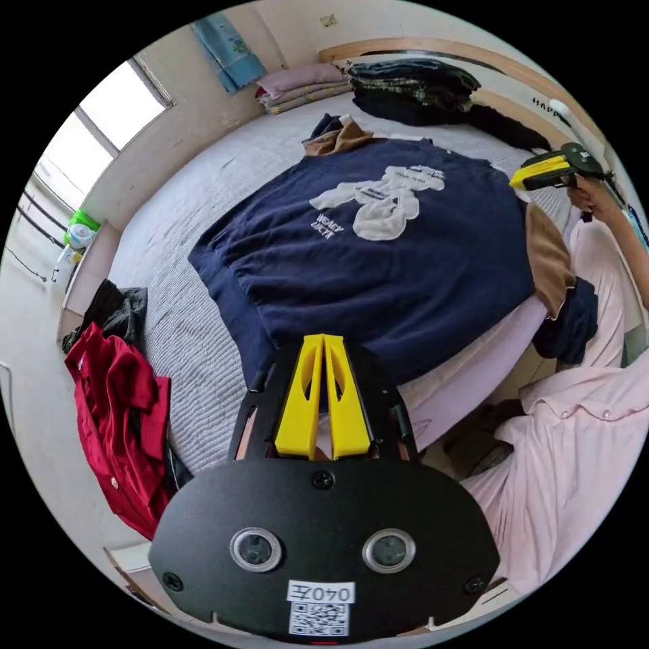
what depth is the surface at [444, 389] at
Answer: 18.4 cm
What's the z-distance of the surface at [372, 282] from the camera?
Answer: 22.1 cm
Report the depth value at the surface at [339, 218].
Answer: 26.1 cm
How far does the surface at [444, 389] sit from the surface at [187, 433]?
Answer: 36.7 cm
